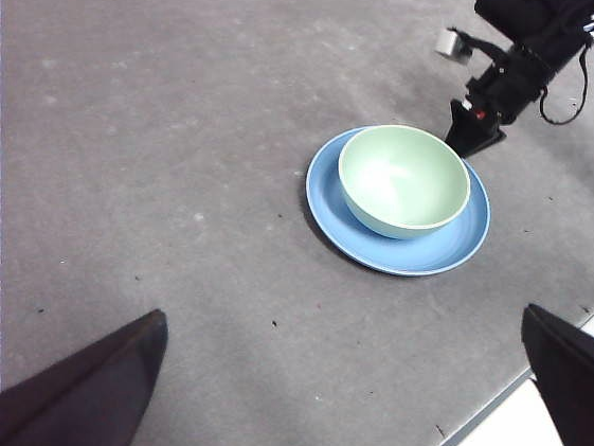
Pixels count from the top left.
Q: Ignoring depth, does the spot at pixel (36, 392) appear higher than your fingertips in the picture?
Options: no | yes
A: no
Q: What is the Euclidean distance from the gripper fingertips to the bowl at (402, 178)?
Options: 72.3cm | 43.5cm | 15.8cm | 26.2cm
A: 43.5cm
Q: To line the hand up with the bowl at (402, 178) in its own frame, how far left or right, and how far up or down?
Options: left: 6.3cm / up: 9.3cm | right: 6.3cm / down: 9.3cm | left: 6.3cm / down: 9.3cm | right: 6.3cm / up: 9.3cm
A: right: 6.3cm / down: 9.3cm
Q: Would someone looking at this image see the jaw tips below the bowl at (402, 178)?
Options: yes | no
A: yes
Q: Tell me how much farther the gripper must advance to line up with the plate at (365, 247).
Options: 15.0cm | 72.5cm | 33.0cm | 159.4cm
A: 33.0cm
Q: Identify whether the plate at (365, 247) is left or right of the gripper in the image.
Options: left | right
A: right
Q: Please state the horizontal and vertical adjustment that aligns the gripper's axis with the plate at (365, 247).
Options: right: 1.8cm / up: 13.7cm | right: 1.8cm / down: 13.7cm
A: right: 1.8cm / down: 13.7cm
